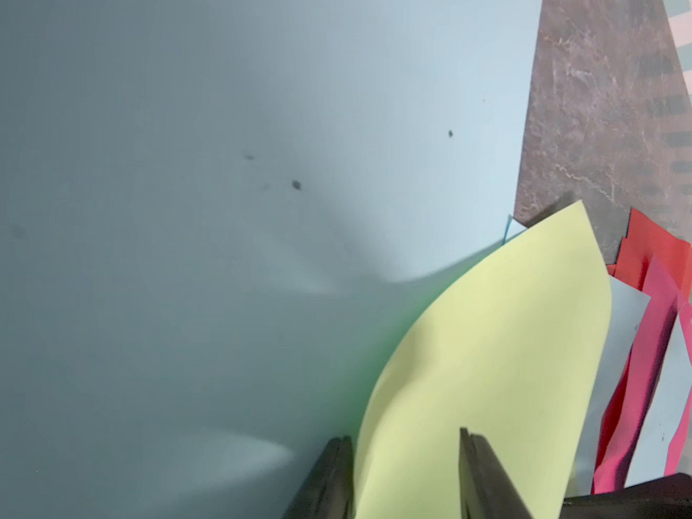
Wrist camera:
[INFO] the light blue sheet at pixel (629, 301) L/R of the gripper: right
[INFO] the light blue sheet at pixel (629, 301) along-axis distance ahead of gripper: 12.9 centimetres
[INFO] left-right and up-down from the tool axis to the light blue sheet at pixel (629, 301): right 14.9 centimetres; down 3.5 centimetres
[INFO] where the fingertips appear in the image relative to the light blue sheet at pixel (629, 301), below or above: below
